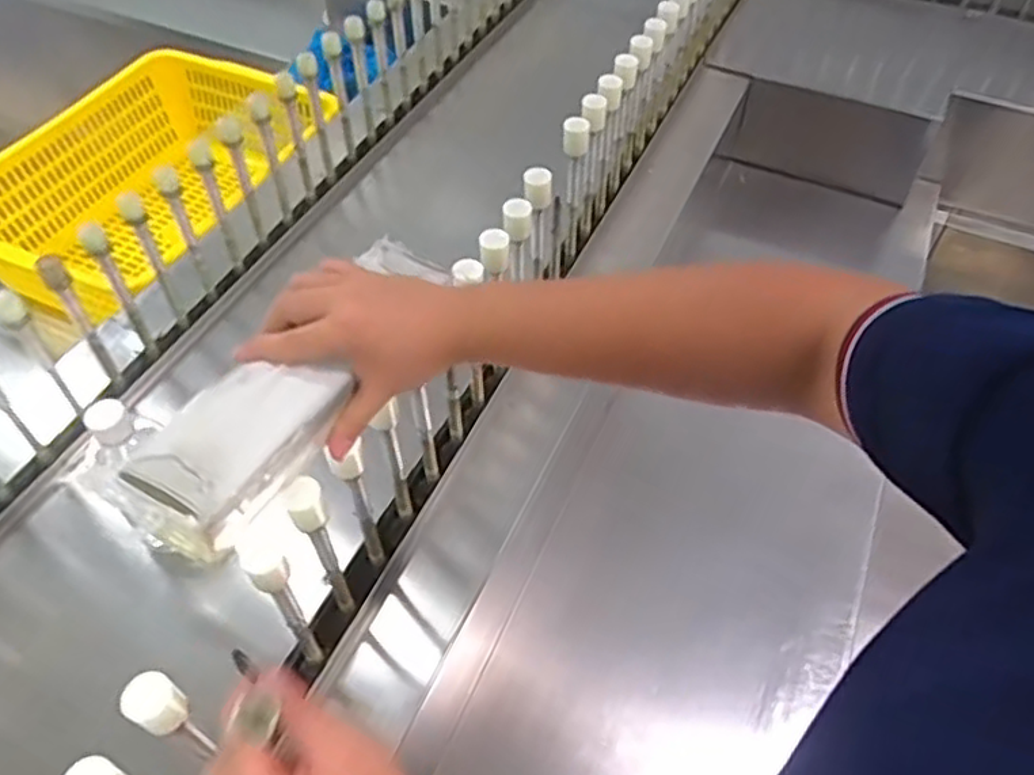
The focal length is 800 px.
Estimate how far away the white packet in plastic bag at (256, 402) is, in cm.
51.2
